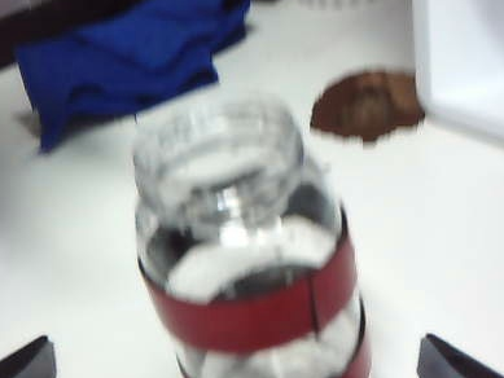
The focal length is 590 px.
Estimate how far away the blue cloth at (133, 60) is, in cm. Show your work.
Actual size: about 19.8 cm
Opposite edges: (30, 99), (242, 20)
Apparent size = sqrt((242 - 30)^2 + (99 - 20)^2) = 226 px
Depth = focal length * actual size / apparent size = 590 * 19.8 / 226 = 51.7 cm
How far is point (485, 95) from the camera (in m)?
0.336
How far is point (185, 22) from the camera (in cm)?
54.6
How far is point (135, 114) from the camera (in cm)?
46.6
